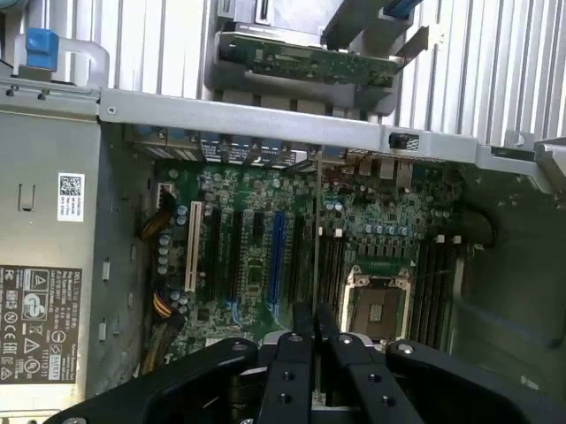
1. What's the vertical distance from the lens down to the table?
Around 36.5 centimeters
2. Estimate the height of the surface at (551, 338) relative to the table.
Around 13.4 centimeters
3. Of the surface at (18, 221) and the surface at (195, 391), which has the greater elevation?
The surface at (195, 391)
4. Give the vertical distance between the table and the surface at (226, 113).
Around 16.9 centimeters
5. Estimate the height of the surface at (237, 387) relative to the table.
Around 26.9 centimeters
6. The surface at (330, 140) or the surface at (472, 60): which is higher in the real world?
The surface at (330, 140)
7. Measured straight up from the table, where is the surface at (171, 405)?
Around 28.0 centimeters
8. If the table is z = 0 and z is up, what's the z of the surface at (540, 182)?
Around 15.2 centimeters
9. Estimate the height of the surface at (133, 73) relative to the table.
Around 0.0 centimeters
